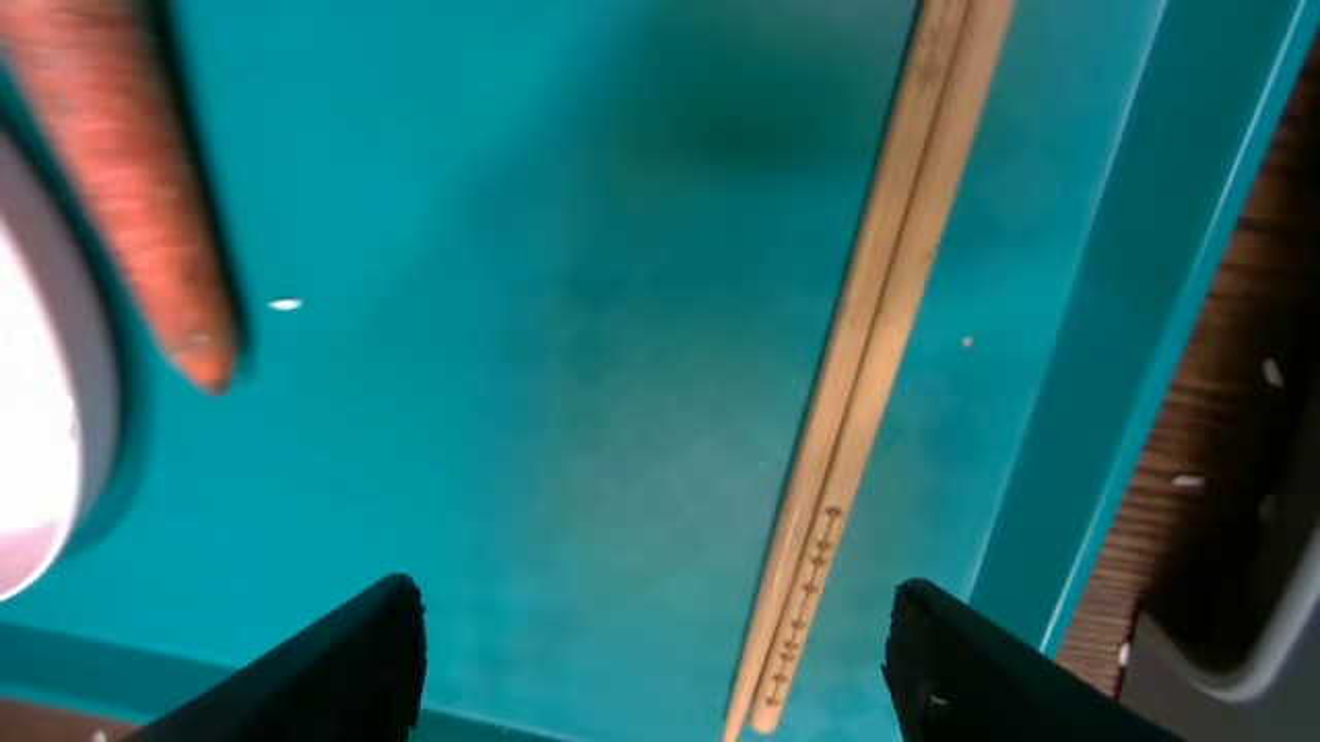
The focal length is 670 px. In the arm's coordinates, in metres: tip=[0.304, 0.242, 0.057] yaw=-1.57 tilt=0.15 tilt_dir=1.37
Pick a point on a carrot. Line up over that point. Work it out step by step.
Carrot: pixel (75, 42)
Spot straight below the gripper: (693, 420)
Gap right in the image ≈ -0.112 m
Gap up in the image ≈ 0.076 m
Image right, in the arm's axes = (cos(yaw), sin(yaw)) = (cos(-1.57), sin(-1.57)) = (0.001, -1.000)
Image up, in the arm's axes = (-sin(yaw), cos(yaw)) = (1.000, 0.001)
Move = gap right · image right + gap up · image up = -0.112 · (0.001, -1.000) + 0.076 · (1.000, 0.001) = (0.076, 0.112) m
Goal = tip + move = (0.304, 0.242) + (0.076, 0.112) = (0.380, 0.354) m
Distance to move = √(0.076² + 0.112²) = 0.135 m
Already lined up (within 0.02 m)? 0.135 ≥ 0.02, so no
